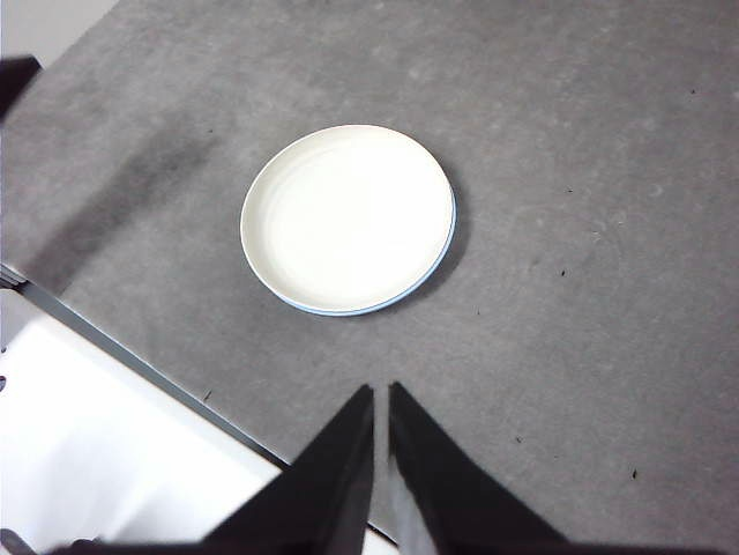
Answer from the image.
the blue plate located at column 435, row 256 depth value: 463 millimetres.
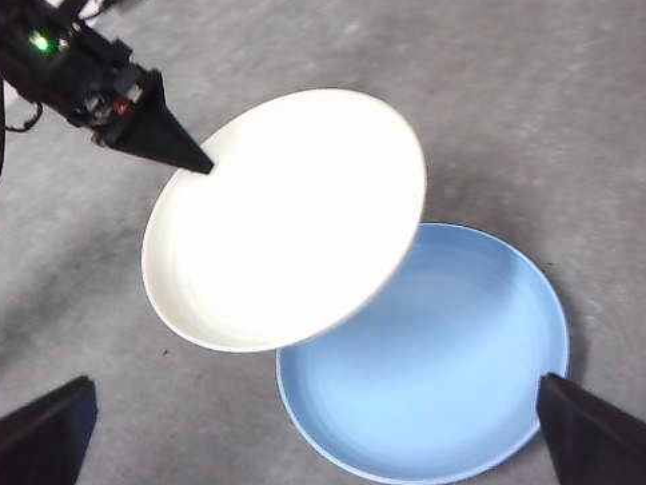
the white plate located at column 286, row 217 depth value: 407 millimetres.
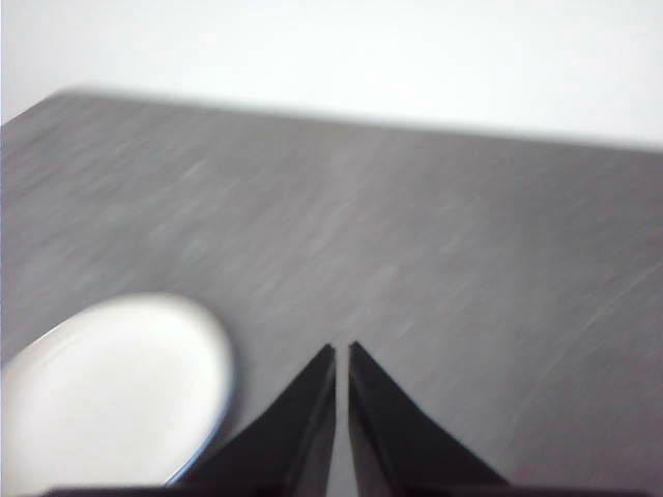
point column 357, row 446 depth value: 110 millimetres.
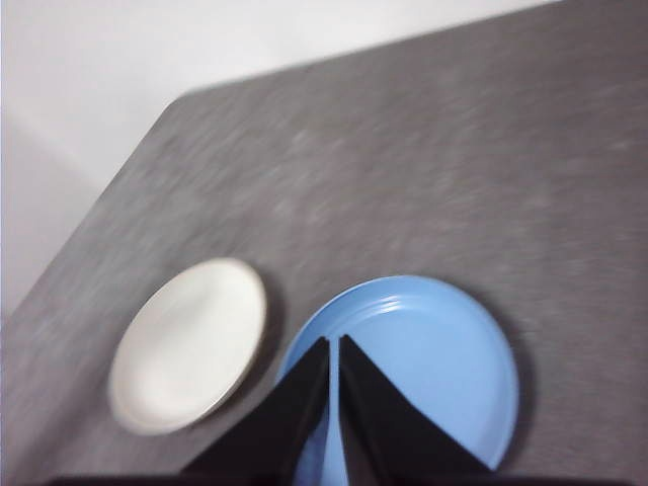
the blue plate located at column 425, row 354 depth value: 382 millimetres.
